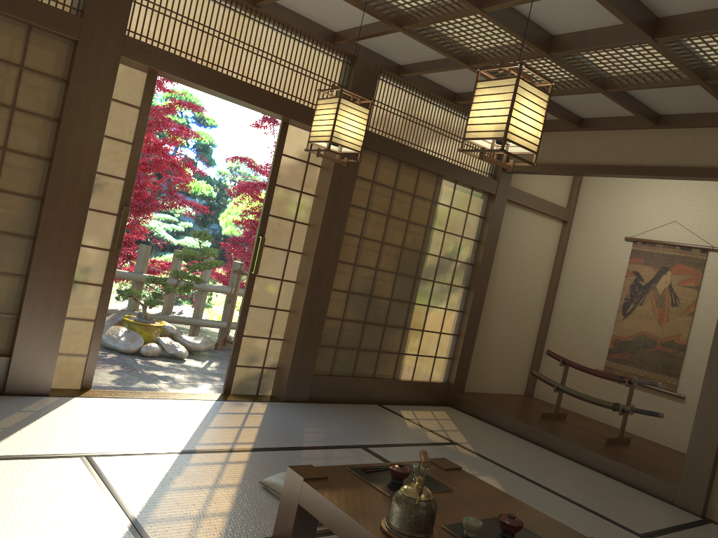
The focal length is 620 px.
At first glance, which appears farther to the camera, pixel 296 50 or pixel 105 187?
pixel 296 50

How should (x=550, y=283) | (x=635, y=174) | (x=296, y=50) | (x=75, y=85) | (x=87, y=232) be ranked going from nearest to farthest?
(x=75, y=85) → (x=87, y=232) → (x=296, y=50) → (x=635, y=174) → (x=550, y=283)

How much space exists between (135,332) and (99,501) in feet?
12.1

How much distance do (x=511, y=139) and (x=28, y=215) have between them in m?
3.01

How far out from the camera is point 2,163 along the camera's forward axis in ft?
12.2

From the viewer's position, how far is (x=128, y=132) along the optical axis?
425cm

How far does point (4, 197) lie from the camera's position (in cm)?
376

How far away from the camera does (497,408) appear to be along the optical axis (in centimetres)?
611

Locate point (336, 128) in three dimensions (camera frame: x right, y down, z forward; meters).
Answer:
(-0.12, -0.75, 3.31)

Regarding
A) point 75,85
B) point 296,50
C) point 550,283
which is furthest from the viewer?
point 550,283

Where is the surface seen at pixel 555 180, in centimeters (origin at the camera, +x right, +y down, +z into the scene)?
(224, -101, 707)

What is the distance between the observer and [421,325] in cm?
612

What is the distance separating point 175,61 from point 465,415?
13.5 feet

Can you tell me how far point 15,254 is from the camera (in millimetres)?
3843

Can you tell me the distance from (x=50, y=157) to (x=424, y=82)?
10.4 ft

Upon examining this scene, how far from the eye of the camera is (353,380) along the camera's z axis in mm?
5622

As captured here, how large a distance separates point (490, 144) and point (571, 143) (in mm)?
3573

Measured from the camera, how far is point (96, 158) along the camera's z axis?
396 cm

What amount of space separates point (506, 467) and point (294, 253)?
2375 millimetres

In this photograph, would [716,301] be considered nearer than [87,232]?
No

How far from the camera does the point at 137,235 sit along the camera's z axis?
804cm

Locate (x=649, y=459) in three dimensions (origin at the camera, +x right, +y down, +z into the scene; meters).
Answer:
(2.49, 1.64, 5.34)

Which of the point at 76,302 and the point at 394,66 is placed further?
the point at 394,66
